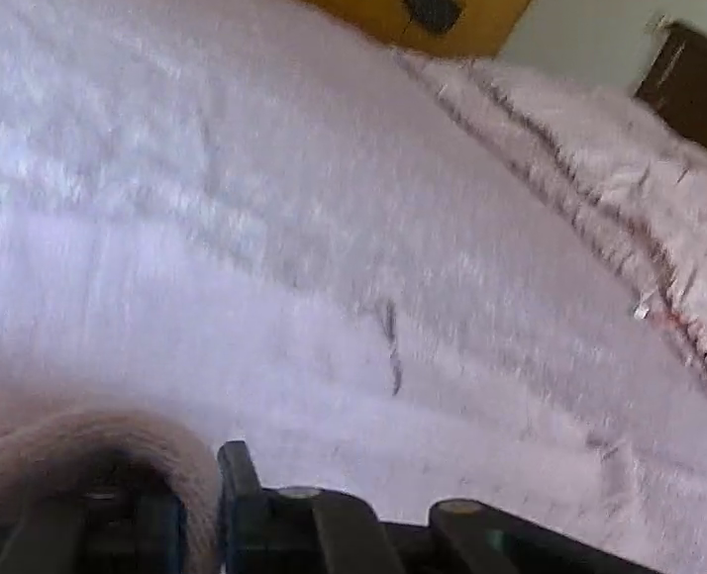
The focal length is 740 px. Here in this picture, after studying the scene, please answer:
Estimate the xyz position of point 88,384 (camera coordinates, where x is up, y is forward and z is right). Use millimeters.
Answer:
(-36, 256, -96)

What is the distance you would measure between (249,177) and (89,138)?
0.412 ft

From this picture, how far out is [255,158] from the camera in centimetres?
54.3

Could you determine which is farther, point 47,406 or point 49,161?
point 49,161

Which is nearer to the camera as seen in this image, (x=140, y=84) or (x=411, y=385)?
(x=411, y=385)

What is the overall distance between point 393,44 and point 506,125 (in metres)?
1.670

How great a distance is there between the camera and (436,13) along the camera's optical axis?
282.6cm

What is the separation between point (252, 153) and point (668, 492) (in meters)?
0.414

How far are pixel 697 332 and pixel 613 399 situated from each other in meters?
0.376

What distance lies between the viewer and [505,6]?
9.624 feet

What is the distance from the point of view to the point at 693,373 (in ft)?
2.822

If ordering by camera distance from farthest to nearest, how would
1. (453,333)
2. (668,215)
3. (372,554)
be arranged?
(668,215)
(453,333)
(372,554)

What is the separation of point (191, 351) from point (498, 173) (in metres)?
0.868

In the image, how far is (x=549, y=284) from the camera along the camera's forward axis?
0.750 meters

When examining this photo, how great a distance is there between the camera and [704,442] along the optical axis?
0.672 m

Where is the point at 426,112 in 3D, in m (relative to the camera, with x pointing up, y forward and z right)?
(0.282, 1.181, 0.125)

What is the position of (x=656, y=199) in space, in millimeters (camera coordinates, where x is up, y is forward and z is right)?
(137, 1126, 499)

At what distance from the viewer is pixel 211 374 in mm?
305

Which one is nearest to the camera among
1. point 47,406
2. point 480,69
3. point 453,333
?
point 47,406

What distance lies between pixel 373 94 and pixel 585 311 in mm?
464

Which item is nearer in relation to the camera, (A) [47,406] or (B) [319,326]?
(A) [47,406]

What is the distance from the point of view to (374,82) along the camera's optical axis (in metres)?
1.120

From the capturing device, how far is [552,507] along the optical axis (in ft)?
1.254
